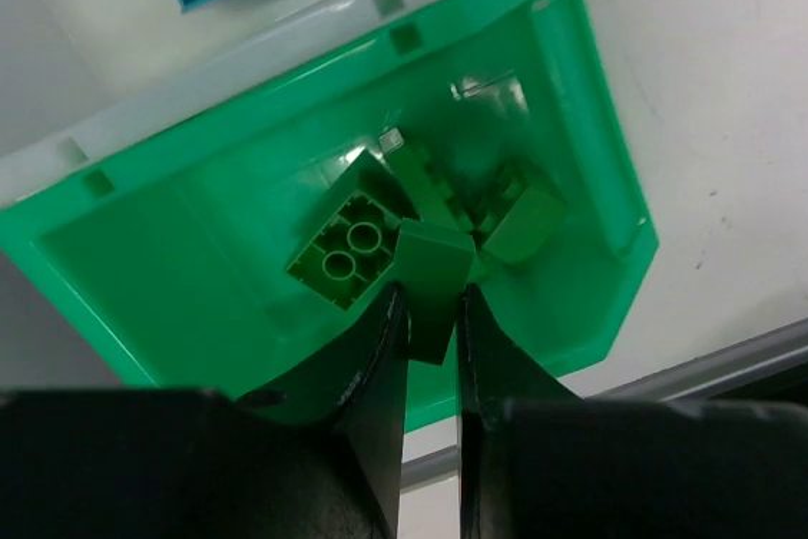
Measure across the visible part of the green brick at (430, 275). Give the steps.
True size ≈ 3.5 cm
Edges: (415, 358), (440, 226)
Apparent size = √((440 - 415)² + (358 - 226)²) = 134 px
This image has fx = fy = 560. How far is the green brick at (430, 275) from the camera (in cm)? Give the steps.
Depth = focal length × true size / apparent size = 560 × 3.5 / 134 = 14.6 cm
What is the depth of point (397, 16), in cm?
13.3
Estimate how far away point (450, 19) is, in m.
0.135
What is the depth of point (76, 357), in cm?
25.6
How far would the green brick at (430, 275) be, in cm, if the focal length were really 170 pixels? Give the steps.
Depth = focal length × true size / apparent size = 170 × 3.5 / 134 = 4.4 cm
